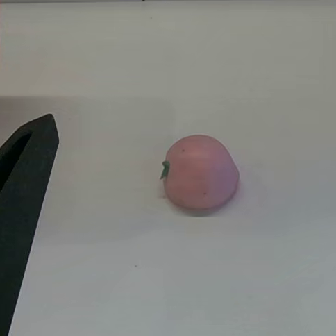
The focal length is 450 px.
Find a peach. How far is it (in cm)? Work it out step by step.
Location: (198, 173)
Edges: (200, 135), (200, 214)
Apparent size = 214 − 135 = 79 px
Actual size ≈ 6.4 cm
Depth = focal length × actual size / apparent size = 450 × 6.4 / 79 = 36.5 cm
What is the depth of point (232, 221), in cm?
35.8
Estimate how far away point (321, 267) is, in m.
0.322
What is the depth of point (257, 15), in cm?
66.1
